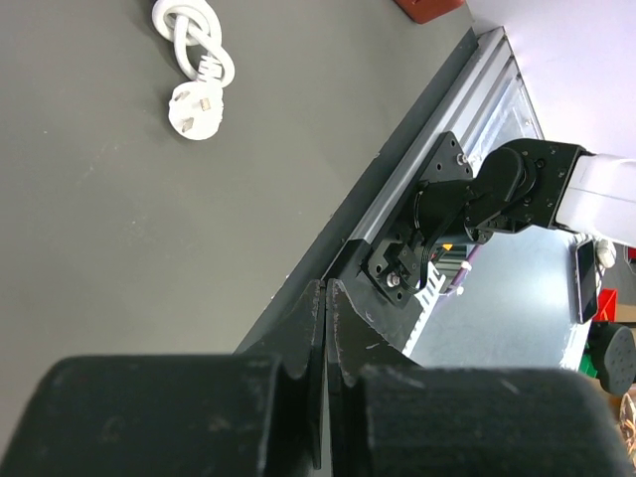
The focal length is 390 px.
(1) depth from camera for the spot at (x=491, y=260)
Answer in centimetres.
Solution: Roughly 50.7 cm
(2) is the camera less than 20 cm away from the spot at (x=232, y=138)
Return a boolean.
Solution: False
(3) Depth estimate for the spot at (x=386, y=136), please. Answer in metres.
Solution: Roughly 0.373 m
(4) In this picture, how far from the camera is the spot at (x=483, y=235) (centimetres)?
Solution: Roughly 34.9 cm
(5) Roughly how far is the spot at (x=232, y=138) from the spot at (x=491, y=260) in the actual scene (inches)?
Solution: Roughly 15.1 in
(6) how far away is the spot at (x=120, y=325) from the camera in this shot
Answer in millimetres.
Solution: Roughly 225 mm
